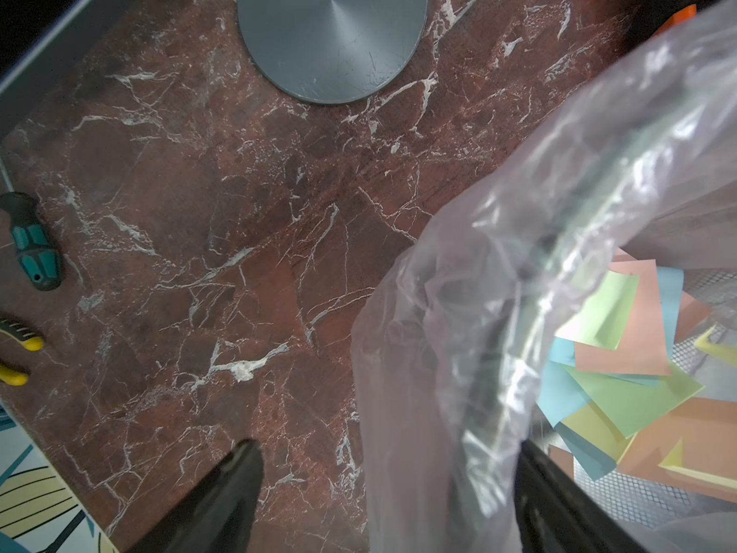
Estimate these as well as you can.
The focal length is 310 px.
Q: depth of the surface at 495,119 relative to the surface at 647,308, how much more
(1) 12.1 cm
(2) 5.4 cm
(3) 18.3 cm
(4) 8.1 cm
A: (1) 12.1 cm
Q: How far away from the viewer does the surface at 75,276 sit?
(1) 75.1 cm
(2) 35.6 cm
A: (2) 35.6 cm
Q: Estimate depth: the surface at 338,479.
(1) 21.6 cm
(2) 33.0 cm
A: (2) 33.0 cm
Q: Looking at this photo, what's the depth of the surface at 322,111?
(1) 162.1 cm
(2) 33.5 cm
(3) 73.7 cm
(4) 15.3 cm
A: (2) 33.5 cm
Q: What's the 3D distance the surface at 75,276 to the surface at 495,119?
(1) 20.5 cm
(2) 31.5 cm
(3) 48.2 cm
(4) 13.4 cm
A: (3) 48.2 cm
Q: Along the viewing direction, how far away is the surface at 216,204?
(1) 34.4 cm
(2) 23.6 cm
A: (1) 34.4 cm
